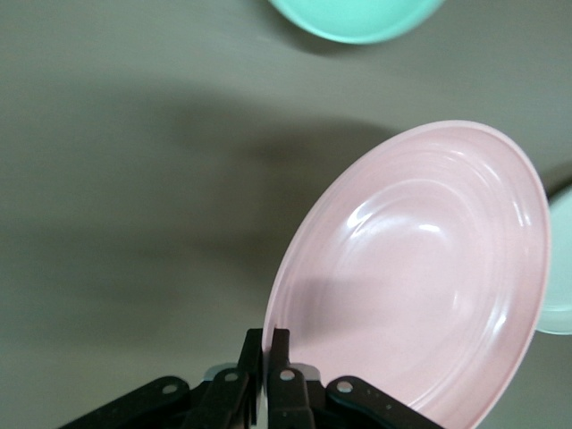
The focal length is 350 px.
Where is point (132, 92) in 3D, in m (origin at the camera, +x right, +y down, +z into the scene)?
(-0.117, -0.095, 0.259)

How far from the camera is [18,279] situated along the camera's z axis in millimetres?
307

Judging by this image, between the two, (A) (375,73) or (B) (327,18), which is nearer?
(B) (327,18)

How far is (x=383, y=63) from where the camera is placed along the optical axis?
0.274m

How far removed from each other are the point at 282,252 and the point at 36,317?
0.792 feet

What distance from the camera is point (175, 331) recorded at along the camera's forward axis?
0.351m

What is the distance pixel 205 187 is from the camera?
29.5cm

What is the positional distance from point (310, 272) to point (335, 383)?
47mm

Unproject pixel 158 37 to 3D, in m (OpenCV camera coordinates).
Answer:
(-0.094, -0.130, 0.247)

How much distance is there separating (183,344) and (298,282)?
26.7 cm

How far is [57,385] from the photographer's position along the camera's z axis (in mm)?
361

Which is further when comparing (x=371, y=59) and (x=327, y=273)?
(x=371, y=59)

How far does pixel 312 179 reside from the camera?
0.305m

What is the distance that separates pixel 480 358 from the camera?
0.647ft

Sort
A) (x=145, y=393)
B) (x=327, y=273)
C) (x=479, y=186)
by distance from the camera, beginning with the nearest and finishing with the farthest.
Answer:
(x=145, y=393) < (x=327, y=273) < (x=479, y=186)

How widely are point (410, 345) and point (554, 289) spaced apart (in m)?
0.291

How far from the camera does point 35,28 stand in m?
0.236

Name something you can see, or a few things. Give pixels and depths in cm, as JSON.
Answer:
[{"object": "pink plate", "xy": [420, 278], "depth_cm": 18.3}]
